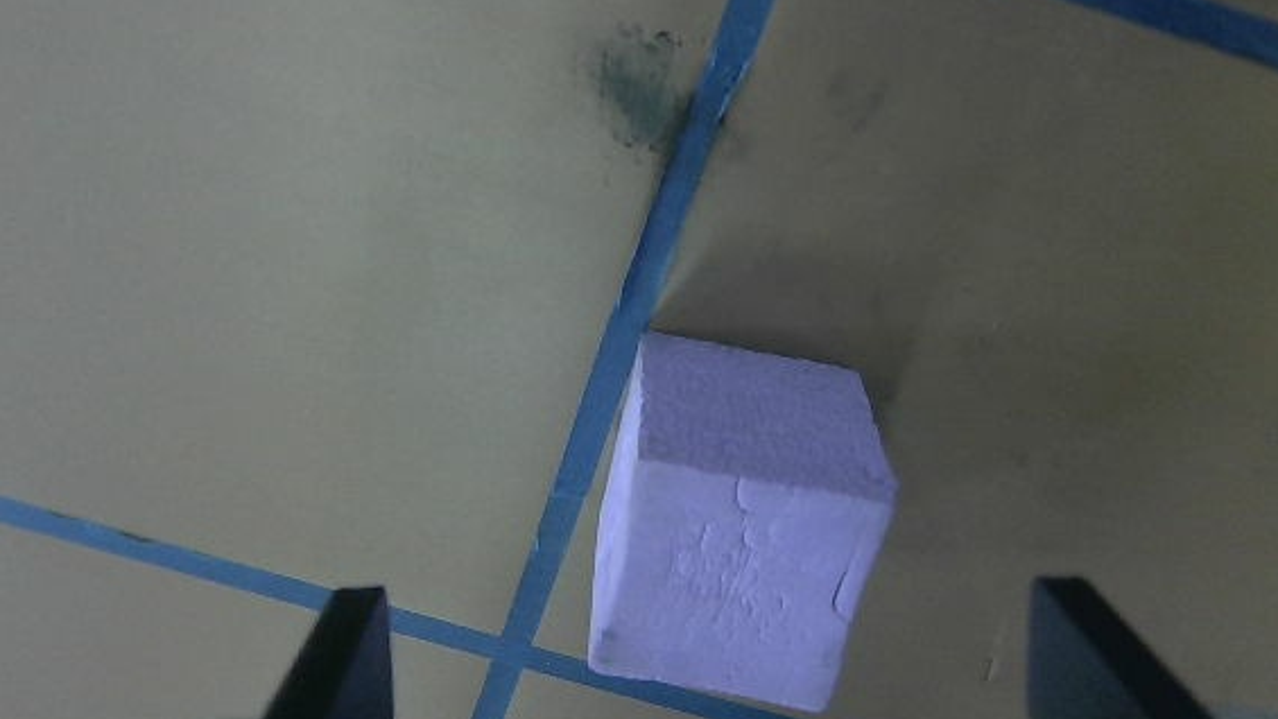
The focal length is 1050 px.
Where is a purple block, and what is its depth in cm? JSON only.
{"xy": [736, 525], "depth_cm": 22.6}
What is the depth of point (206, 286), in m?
0.278
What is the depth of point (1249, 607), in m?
0.301
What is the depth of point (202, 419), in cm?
29.5
